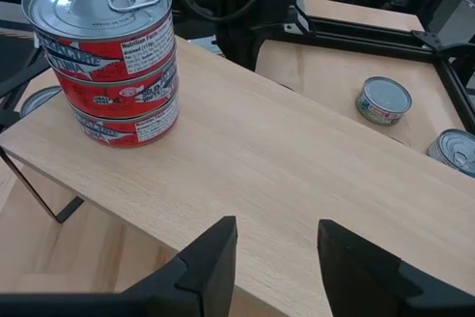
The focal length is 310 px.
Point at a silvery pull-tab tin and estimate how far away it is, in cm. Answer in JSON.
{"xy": [456, 149], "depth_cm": 48.1}
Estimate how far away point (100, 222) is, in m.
0.359
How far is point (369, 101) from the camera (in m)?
0.510
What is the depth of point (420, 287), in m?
0.061
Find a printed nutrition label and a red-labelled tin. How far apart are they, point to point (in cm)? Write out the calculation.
Printed nutrition label: at (147, 49), depth ≈ 18.7 cm
Red-labelled tin: at (125, 100), depth ≈ 20.6 cm
Gap across the image ≈ 3.3 cm
Depth gap = 20.6 − 18.7 = 1.9 cm
Total distance = √(gap across the image² + depth gap²) = √(3.3² + 1.9²) = 3.8 cm
